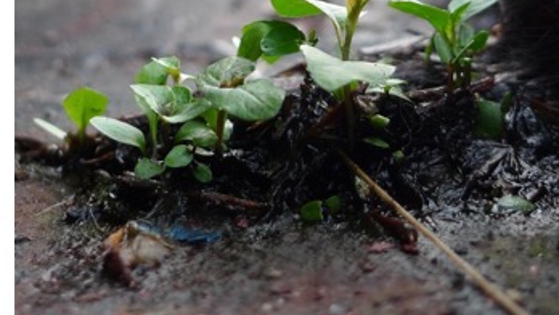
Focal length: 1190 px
In camera coordinates, the small plant sprout at pixel (191,113) has a depth of 11.2 inches.
A straight line from the cluster of seedlings at pixel (285,105) to the small plant sprout at pixel (191,113) would be 0.9 inches long.
From where the picture was taken, the cluster of seedlings at pixel (285,105) is about 11.4 inches away.
The z-distance from the camera to the spot at pixel (179,142) is 11.4 inches.
The spot at pixel (236,211) sits 10.9 inches from the camera.
